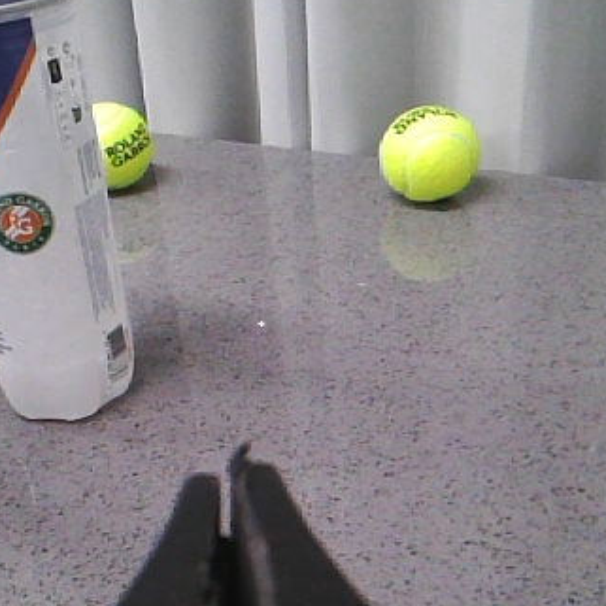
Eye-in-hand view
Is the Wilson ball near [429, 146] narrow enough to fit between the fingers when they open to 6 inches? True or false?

true

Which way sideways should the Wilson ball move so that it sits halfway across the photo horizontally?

left

